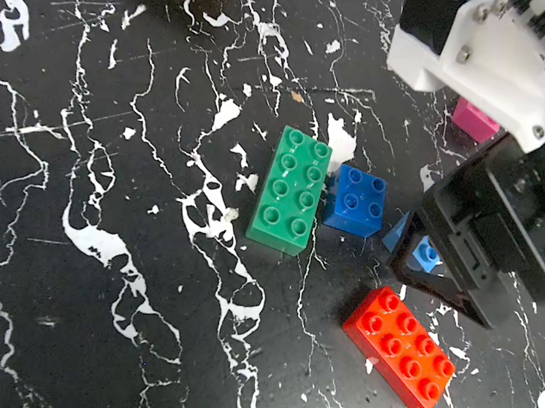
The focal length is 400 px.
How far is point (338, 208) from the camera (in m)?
0.231
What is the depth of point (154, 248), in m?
0.203
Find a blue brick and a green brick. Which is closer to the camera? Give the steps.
Blue brick: at (357, 194), depth ≈ 23.7 cm
Green brick: at (281, 222), depth ≈ 21.4 cm
Comparison: 21.4 < 23.7
Closer to the camera: green brick
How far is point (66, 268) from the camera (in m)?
0.186
